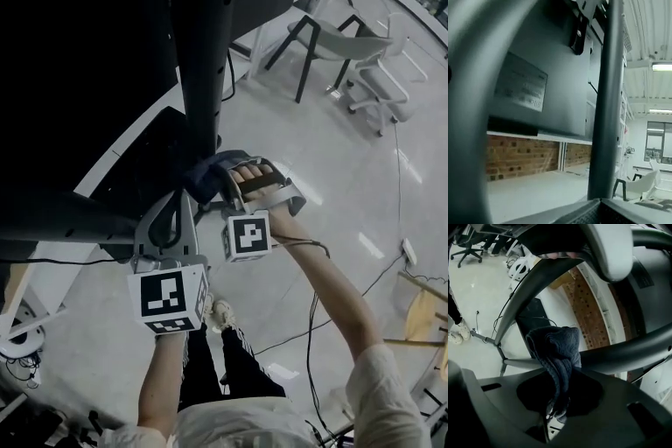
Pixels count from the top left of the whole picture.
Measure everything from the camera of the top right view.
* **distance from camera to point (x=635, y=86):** 2.9 m
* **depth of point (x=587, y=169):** 1.4 m
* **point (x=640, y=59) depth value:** 1.9 m
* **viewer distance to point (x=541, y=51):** 0.2 m
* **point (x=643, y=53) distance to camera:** 1.8 m
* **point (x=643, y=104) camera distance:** 3.5 m
